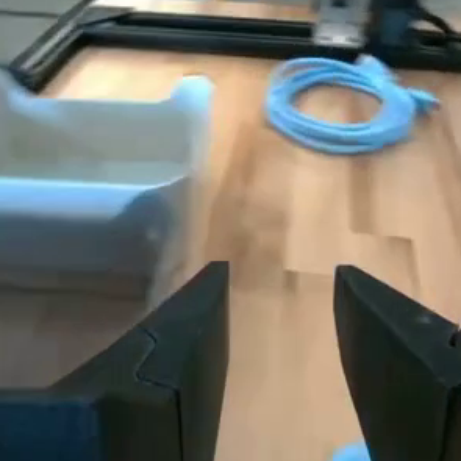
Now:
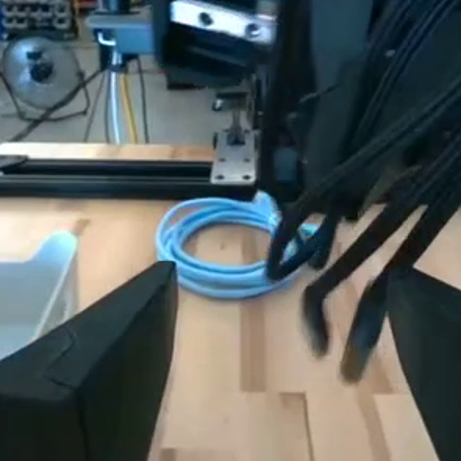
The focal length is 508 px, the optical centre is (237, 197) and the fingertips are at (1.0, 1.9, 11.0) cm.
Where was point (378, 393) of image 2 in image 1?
out of view
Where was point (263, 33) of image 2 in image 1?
out of view
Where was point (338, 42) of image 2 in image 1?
out of view
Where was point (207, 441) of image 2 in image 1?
[324, 268]
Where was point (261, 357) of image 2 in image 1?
[370, 205]
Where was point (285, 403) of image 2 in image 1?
[392, 246]
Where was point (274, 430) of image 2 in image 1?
[382, 267]
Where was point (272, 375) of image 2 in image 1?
[381, 222]
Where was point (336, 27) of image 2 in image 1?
out of view
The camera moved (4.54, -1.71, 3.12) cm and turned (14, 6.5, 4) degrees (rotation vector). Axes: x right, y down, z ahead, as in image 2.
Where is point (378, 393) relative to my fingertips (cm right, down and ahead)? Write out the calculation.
Match in image 1: out of view, so can't triangulate
Estimated depth ≈ 33.1 cm
Right of the camera = (x - centre x) × depth / focal length = (378 - 237) × 33.1 / 508 = 9.2 cm
Down from the camera = (y - centre y) × depth / focal length = (393 - 197) × 33.1 / 508 = 12.8 cm
Offset = (right, down, depth) - fingertips = (9.2, 12.8, 33.1) - (1.0, 1.9, 11.0) = (8.2, 10.9, 22.1) cm
Would closing now pinch that exact spot? no
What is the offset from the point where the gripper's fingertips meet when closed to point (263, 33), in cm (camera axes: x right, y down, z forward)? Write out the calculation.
Match in image 1: out of view, so can't triangulate
Estimated depth ≈ 19.6 cm
Right of the camera = (x - centre x) × depth / focal length = (263 - 237) × 19.6 / 508 = 1.0 cm
Down from the camera = (y - centre y) × depth / focal length = (33 - 197) × 19.6 / 508 = -6.3 cm
Offset = (right, down, depth) - fingertips = (1.0, -6.3, 19.6) - (1.0, 1.9, 11.0) = (0.0, -8.2, 8.6) cm
Would closing now pinch that exact spot? no
